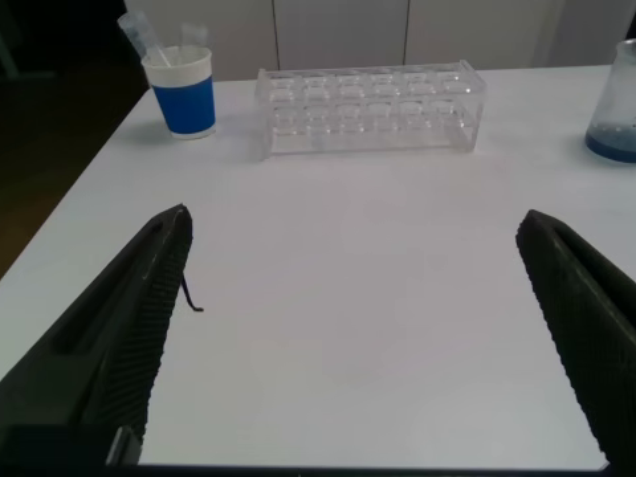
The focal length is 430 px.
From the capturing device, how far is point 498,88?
604 millimetres

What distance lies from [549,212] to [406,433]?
0.831 feet

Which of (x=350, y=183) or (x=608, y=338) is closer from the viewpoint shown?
(x=608, y=338)

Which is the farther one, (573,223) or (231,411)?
(573,223)

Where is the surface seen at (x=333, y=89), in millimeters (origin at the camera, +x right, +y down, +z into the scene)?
(16, -159, 456)

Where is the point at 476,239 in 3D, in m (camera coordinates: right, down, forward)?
(0.135, 0.001, 0.365)

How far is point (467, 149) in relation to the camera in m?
0.475

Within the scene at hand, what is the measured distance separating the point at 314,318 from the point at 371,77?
0.294 m

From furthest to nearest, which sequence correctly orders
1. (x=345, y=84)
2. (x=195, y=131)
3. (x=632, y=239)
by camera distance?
(x=195, y=131) → (x=345, y=84) → (x=632, y=239)

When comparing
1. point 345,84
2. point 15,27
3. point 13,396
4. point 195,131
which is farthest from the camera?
point 15,27

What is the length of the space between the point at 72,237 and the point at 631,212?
1.664 feet

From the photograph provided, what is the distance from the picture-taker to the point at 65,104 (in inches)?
100.16

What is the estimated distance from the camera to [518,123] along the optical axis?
0.518m

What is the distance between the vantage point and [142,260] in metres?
0.094

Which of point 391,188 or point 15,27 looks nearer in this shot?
point 391,188

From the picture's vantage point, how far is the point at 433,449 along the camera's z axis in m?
0.239

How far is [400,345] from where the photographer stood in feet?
0.951

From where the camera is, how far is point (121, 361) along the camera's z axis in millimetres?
76

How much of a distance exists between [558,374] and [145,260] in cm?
27.0

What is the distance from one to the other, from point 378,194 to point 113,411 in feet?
1.204

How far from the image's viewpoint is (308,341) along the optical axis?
29.4 cm

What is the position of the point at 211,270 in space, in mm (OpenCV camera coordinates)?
(-87, 27, 350)

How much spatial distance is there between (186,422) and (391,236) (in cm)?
21.6
